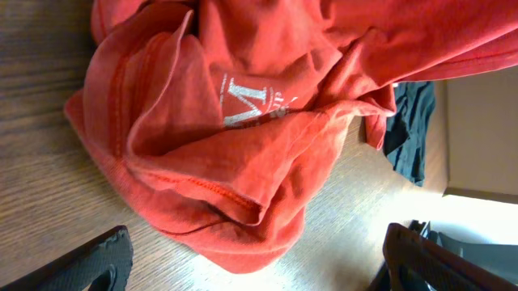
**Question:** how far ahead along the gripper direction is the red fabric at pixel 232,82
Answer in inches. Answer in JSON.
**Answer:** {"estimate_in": 3.0}

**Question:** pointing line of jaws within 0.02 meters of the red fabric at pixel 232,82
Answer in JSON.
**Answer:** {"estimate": false}

